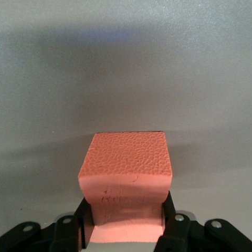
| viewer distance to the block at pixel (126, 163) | 132mm |
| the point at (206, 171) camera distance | 198mm |
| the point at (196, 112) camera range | 173mm |
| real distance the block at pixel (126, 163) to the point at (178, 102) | 73mm |
